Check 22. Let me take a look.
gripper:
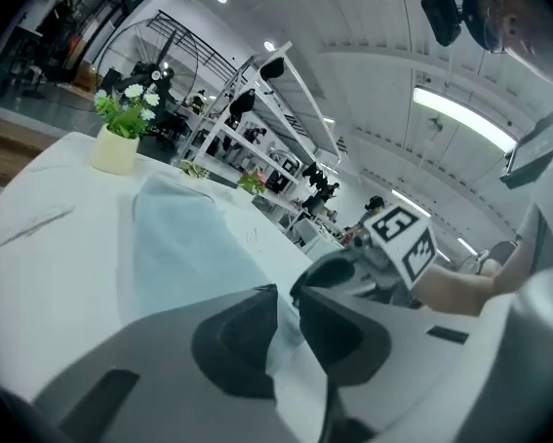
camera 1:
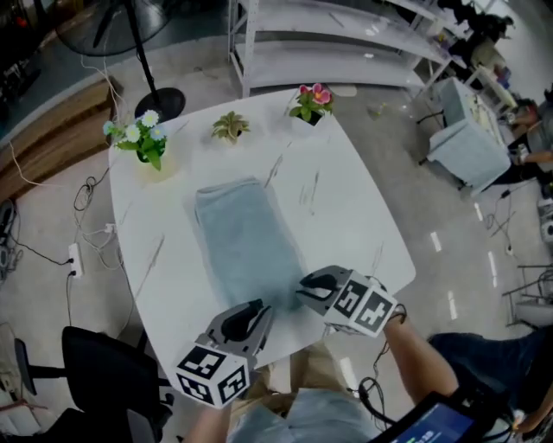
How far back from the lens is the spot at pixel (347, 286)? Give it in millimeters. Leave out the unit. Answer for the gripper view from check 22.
153

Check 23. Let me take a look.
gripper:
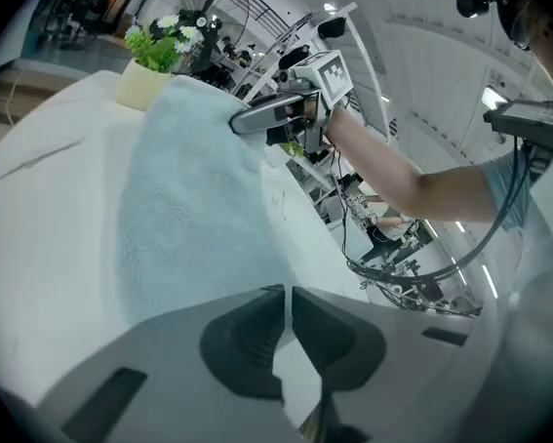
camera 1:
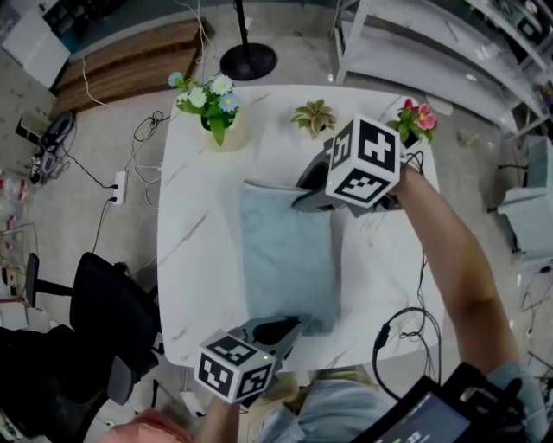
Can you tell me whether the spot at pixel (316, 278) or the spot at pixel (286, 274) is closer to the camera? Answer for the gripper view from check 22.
spot at pixel (316, 278)

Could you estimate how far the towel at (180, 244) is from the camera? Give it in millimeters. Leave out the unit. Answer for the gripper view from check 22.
218

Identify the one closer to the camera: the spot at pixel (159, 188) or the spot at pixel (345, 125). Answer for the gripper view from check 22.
spot at pixel (159, 188)

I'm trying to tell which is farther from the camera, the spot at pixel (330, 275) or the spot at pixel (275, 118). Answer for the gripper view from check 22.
spot at pixel (275, 118)

